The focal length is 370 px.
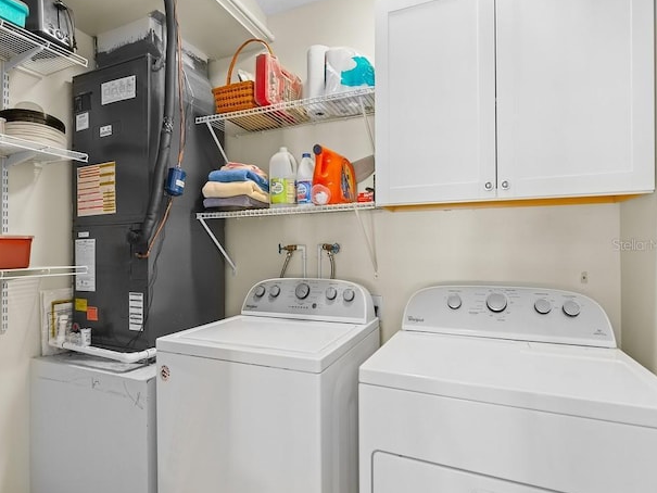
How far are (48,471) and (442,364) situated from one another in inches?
70.7

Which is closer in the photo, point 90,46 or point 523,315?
point 523,315

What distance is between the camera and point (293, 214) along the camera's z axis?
2.04 m

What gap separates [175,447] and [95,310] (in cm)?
82

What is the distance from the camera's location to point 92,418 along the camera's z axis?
1.54 m

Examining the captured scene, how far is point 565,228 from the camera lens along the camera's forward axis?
1.55 metres

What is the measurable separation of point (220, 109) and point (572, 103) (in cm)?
152

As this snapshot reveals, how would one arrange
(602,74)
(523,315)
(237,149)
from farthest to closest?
(237,149) → (523,315) → (602,74)

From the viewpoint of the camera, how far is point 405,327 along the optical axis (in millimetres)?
1631

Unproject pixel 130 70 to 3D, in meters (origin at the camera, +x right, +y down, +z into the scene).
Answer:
(-0.90, -0.81, 1.70)

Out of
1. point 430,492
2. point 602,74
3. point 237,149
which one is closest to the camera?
point 430,492

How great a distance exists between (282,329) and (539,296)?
105cm

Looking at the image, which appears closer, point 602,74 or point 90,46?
point 602,74

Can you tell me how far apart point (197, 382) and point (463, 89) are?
144 centimetres

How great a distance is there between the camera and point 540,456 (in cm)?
92

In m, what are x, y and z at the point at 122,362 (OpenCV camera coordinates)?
(-0.89, 0.50, 1.60)

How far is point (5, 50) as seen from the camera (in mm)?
1554

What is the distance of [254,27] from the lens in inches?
79.0

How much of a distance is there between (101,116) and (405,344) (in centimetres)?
174

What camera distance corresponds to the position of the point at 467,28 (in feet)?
4.52

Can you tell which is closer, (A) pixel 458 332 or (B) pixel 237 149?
(A) pixel 458 332

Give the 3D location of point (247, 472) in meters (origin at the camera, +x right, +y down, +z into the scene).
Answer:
(-0.27, 0.76, 1.25)

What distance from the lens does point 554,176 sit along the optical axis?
1.27 meters
